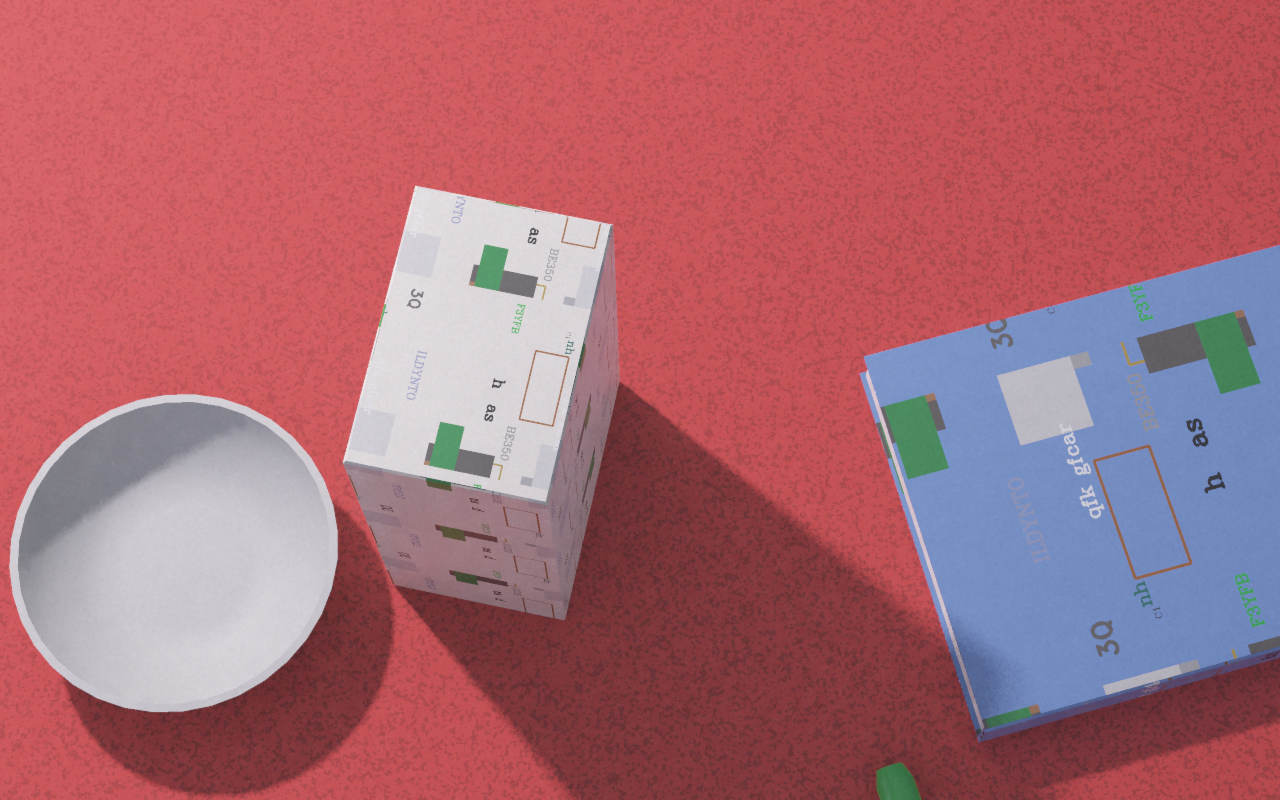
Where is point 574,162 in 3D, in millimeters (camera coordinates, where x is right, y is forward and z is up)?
(-26, 996, 94)

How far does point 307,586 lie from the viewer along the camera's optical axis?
36.47 inches

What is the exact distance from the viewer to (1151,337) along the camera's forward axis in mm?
949

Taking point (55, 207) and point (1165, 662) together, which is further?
point (55, 207)

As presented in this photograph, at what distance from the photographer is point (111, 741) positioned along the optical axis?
0.92m

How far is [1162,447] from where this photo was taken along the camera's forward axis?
93.6 centimetres

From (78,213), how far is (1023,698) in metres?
0.41

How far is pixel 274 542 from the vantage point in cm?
94.2

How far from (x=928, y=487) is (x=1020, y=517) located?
0.04 m

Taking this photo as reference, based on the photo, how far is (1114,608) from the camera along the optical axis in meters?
0.92

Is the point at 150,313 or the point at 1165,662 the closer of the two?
the point at 1165,662

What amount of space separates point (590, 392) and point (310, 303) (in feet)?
0.56

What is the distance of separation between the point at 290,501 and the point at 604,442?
120 mm

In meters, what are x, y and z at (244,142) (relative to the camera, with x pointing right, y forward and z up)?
(-0.158, 0.999, 0.103)

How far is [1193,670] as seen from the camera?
2.983 ft

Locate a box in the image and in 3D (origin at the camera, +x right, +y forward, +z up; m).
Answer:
(488, 401), at (-0.048, 0.796, 0.000)

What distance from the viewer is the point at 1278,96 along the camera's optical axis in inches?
39.49
